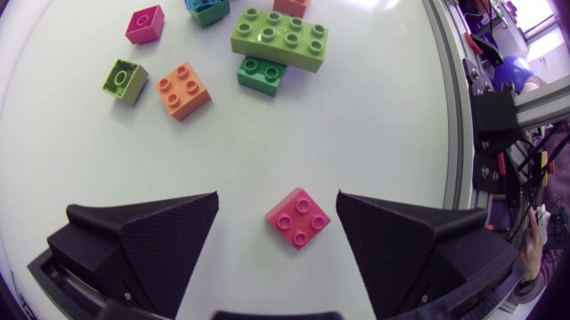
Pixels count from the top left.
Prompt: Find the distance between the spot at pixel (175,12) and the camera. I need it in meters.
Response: 0.159 m

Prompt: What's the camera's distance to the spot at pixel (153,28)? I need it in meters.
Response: 0.134 m

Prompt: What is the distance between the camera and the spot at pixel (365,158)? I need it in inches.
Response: 6.1 in

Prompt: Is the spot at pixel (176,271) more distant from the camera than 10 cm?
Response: no

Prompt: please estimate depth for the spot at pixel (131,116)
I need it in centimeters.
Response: 14.1 cm

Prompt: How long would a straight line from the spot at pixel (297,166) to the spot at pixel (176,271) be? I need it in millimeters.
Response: 109 mm

